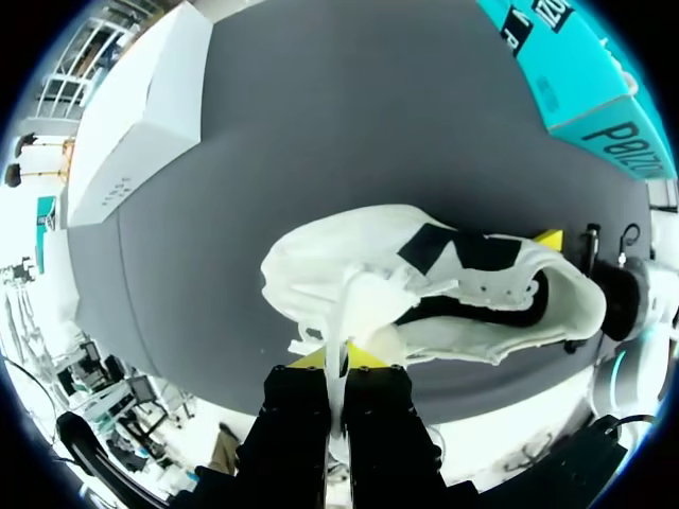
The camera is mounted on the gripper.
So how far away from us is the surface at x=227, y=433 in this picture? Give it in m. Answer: approximately 1.373m
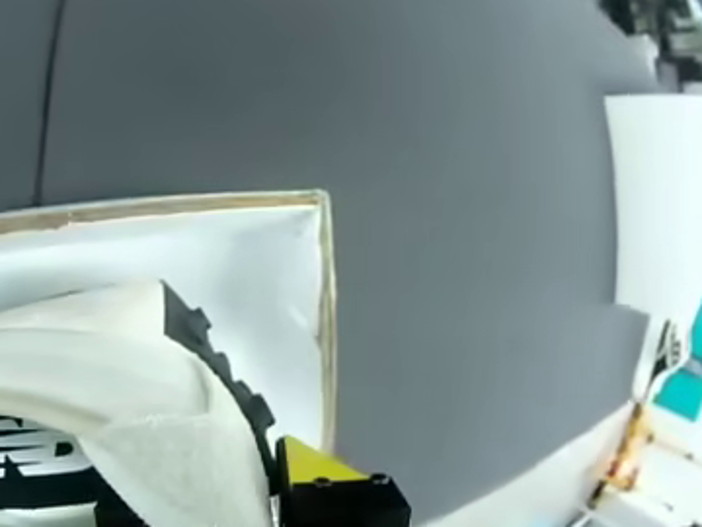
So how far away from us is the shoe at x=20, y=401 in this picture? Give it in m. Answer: approximately 0.055m
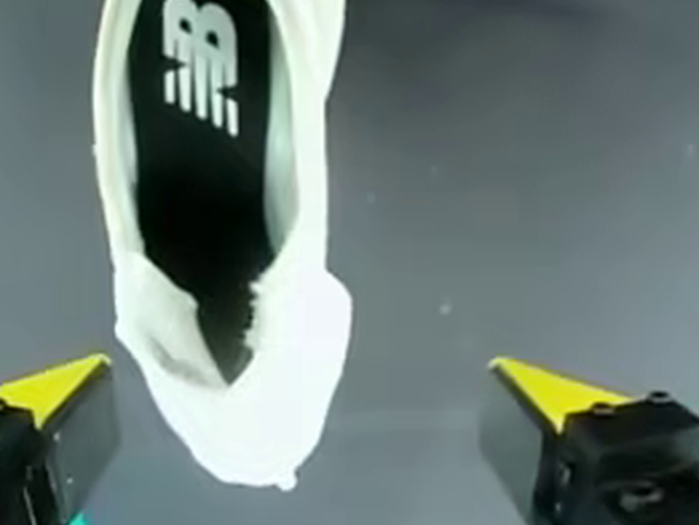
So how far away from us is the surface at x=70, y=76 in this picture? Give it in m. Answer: approximately 0.255m
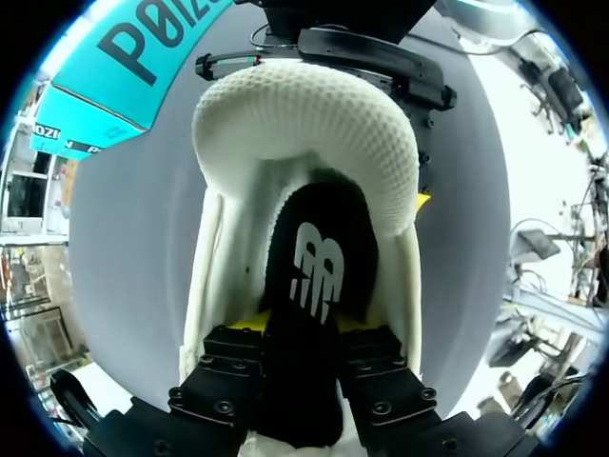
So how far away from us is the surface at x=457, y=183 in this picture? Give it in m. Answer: approximately 0.128m
